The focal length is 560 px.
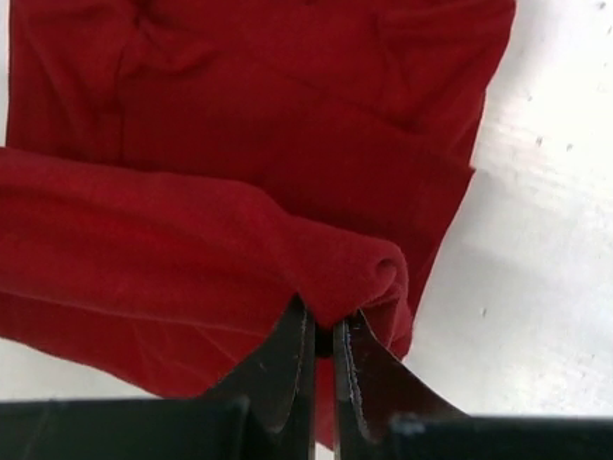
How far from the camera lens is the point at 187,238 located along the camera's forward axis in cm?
17.8

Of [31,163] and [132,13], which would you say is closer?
[31,163]

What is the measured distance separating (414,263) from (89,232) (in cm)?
14.0

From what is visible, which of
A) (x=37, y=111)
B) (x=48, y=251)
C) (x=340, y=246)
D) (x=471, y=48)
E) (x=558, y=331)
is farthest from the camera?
(x=37, y=111)

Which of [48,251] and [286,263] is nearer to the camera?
[286,263]

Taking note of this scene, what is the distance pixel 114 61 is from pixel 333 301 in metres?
0.21

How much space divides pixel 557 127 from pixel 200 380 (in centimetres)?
19.7

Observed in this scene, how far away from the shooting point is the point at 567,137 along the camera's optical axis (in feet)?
0.81

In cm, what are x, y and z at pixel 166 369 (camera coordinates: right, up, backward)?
(-6.4, -6.4, -25.7)

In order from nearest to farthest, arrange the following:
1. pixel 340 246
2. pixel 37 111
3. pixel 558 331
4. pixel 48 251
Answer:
pixel 340 246 < pixel 48 251 < pixel 558 331 < pixel 37 111

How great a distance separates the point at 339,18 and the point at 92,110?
13.5cm

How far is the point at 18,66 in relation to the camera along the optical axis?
11.99 inches

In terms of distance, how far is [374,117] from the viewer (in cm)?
25.8

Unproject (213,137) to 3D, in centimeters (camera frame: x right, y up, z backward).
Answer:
(-4.7, 4.7, -28.2)

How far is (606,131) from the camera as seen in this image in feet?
0.79

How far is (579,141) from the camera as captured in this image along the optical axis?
0.804 feet

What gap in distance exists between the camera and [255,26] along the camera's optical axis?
27.1cm

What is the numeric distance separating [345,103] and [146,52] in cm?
10.2

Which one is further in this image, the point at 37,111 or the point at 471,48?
the point at 37,111

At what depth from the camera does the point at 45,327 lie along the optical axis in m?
0.27

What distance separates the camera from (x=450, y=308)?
0.27m

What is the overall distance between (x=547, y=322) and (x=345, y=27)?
6.66 inches

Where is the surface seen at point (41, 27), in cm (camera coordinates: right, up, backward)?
(-13.4, 10.2, -28.5)
